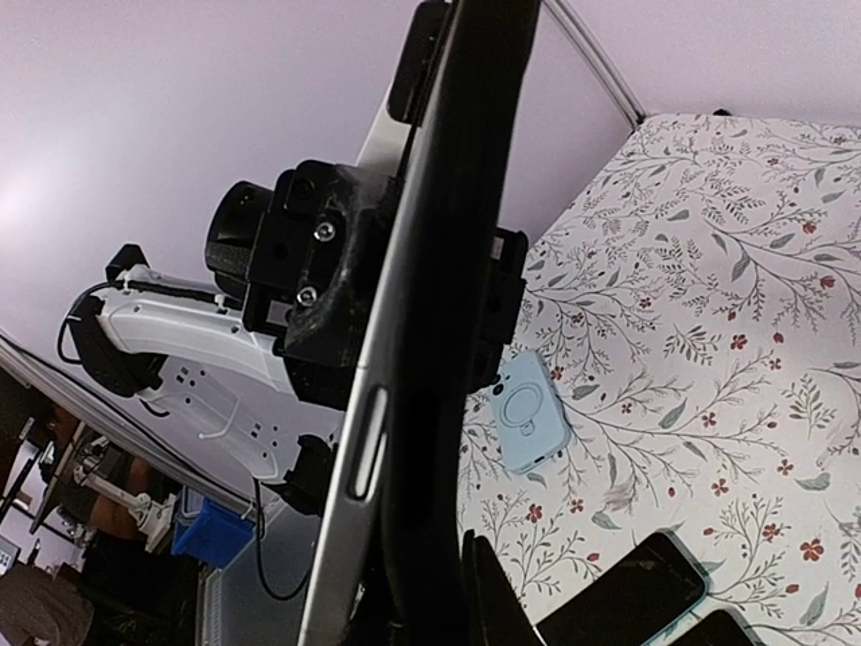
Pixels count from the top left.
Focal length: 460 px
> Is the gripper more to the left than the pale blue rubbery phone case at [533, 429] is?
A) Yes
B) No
A) Yes
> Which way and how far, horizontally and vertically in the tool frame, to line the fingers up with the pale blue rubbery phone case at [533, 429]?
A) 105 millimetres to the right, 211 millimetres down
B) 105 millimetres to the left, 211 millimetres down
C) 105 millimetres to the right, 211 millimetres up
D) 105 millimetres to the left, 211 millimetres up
A) 105 millimetres to the right, 211 millimetres down
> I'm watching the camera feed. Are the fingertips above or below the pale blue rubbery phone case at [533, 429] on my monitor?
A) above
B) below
B) below
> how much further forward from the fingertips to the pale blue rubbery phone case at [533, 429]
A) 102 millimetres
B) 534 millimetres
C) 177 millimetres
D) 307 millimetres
D) 307 millimetres
